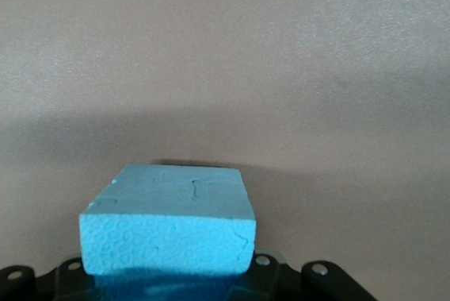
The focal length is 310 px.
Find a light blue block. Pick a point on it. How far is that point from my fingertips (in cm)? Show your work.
Where the fingertips would meet: pixel (178, 230), depth ≈ 16.4 cm
Light blue block: pixel (163, 218), depth ≈ 10.2 cm
Ahead = object depth − fingertip depth = 10.2 − 16.4 = -6.2 cm
Right of the fingertips ≈ -0.1 cm
Down from the fingertips ≈ -2.7 cm
Total distance = √(ahead² + right² + down²) = √((-6.2)² + (-0.1)² + (-2.7)²) = 6.8 cm
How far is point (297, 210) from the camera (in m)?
0.170
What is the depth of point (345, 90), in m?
0.161
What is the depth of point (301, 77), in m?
0.162
